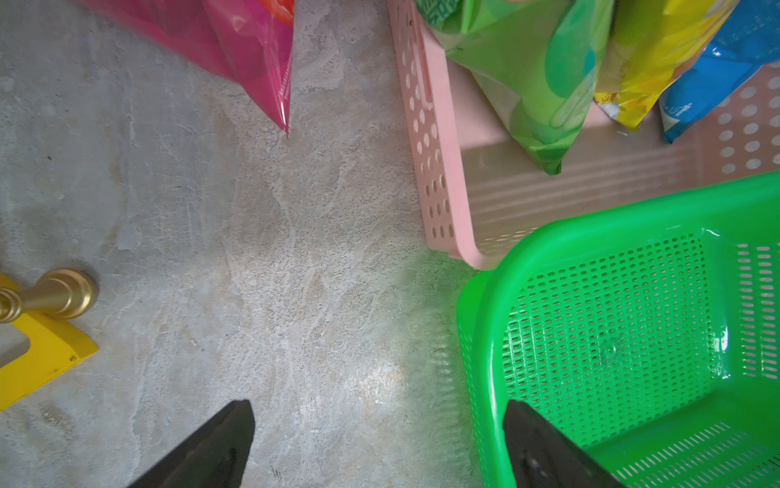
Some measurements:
Question: Suppose a robot must pull the green bag at x=529, y=48, not push it, so it lines up with the image centre. Which side of the green bag at x=529, y=48 should the gripper hold, left or right?
Answer: left

Question: If this image were displayed normally, would the part of the green bag at x=529, y=48 show up on the left or right half?
Answer: right

